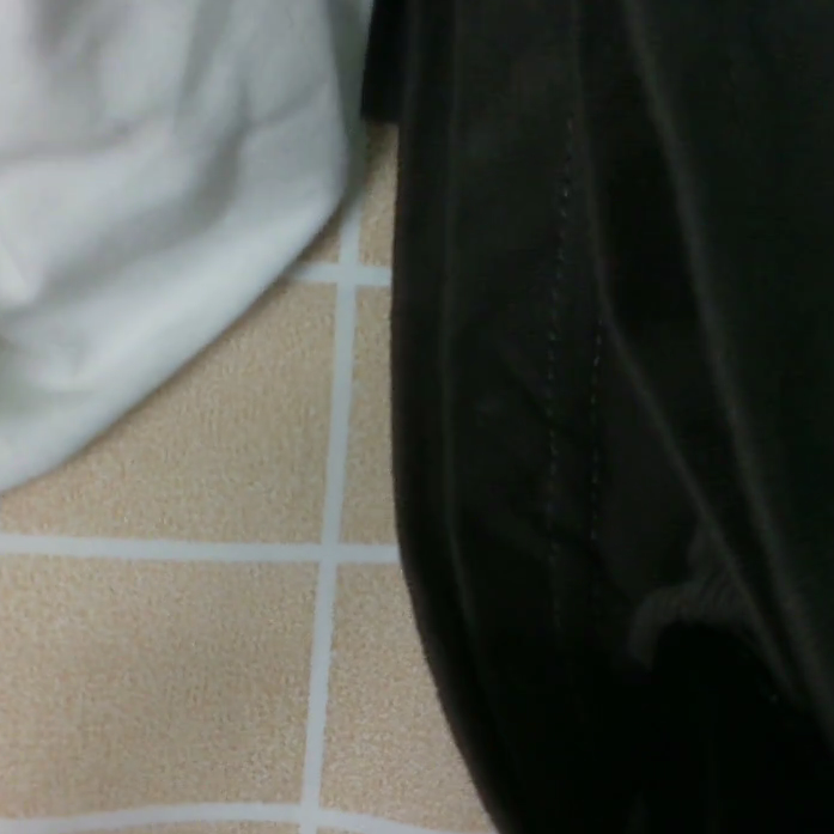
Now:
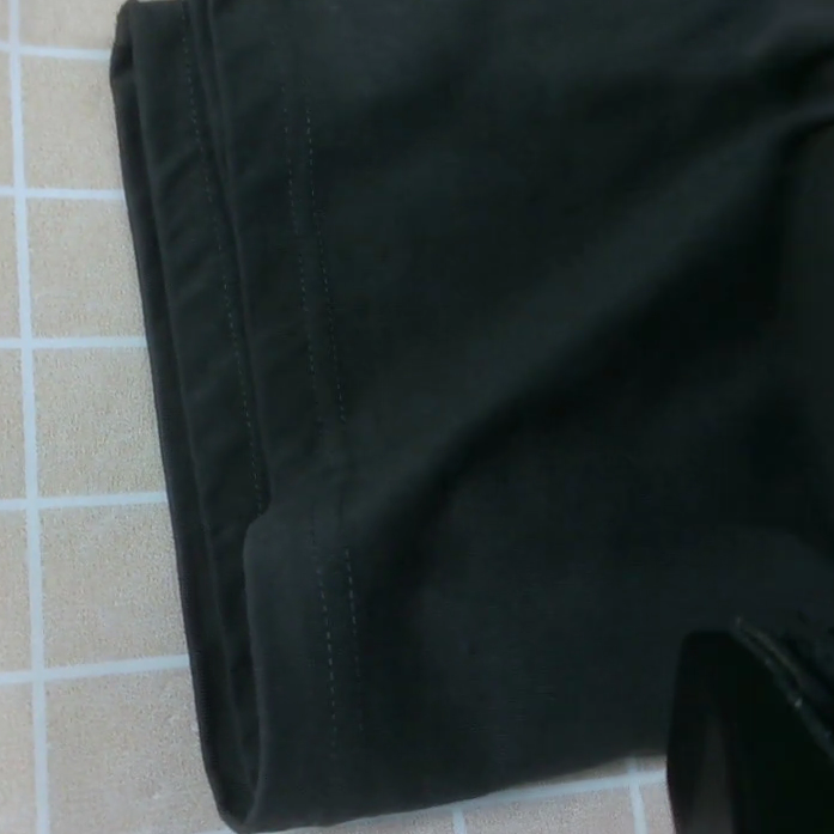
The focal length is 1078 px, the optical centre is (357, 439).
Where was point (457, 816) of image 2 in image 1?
out of view
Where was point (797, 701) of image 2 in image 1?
on the gripper
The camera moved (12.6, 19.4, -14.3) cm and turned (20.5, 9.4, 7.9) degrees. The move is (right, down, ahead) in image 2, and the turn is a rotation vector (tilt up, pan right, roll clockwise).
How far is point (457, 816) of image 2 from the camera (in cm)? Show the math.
In image 1: out of view, so can't triangulate
Estimated depth ≈ 26.2 cm
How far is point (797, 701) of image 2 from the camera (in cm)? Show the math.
In image 1: it moves with the camera, so can't triangulate
Estimated depth ≈ 9.9 cm
